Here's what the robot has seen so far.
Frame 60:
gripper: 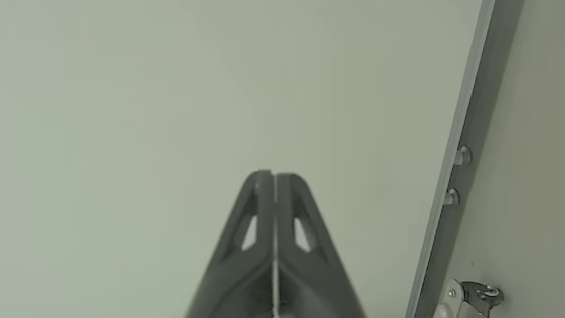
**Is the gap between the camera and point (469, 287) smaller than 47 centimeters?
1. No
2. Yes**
1.

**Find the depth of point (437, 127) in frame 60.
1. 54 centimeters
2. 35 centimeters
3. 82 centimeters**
3.

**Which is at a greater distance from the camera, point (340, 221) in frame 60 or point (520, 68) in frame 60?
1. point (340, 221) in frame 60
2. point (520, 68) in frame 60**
1.

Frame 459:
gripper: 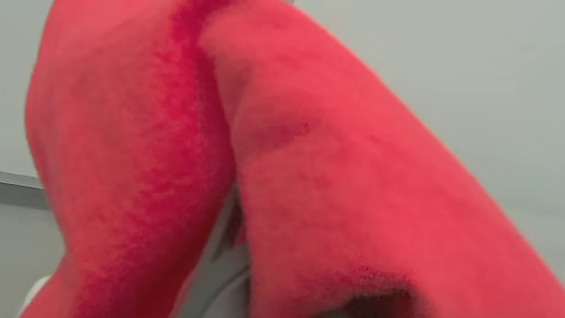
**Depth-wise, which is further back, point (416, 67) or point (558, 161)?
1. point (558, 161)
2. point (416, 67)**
1.

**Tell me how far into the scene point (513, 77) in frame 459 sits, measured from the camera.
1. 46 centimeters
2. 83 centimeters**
2.

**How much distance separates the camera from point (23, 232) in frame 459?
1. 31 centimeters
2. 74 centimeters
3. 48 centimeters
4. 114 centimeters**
2.

